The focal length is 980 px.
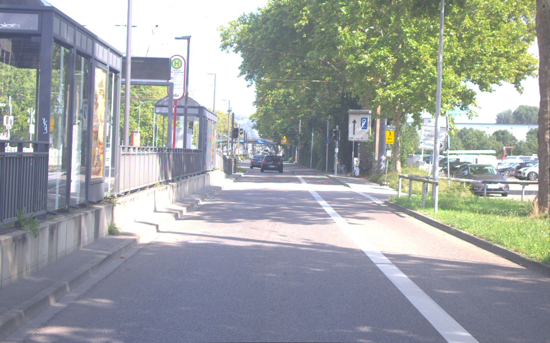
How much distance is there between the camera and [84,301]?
9522 millimetres

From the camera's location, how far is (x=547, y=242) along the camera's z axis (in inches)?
540

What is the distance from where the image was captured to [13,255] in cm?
951

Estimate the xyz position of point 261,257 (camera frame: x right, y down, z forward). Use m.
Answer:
(-0.15, 1.21, 13.39)

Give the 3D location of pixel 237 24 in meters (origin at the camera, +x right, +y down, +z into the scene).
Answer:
(-2.38, -9.65, 66.14)

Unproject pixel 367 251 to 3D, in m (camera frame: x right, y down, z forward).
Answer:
(1.38, 1.23, 14.41)

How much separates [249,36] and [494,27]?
71.8 feet

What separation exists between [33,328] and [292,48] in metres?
53.3

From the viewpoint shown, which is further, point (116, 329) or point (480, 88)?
point (480, 88)

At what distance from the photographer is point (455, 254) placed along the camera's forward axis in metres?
14.4

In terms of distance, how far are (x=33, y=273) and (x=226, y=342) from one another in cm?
355

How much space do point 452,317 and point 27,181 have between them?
189 inches

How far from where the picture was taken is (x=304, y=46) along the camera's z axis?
60.7m

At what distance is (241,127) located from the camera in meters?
69.3

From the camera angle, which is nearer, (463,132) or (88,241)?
(88,241)

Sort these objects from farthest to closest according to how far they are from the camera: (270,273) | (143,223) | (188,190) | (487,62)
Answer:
(487,62) > (188,190) > (143,223) > (270,273)

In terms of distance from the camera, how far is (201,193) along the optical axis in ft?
98.0

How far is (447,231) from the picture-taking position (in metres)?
18.6

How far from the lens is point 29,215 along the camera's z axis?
1061 centimetres

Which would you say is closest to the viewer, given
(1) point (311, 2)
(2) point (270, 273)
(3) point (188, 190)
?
(2) point (270, 273)

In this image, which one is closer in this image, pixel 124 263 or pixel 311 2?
pixel 124 263

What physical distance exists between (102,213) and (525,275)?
611 cm

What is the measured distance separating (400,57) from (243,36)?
71.3 feet
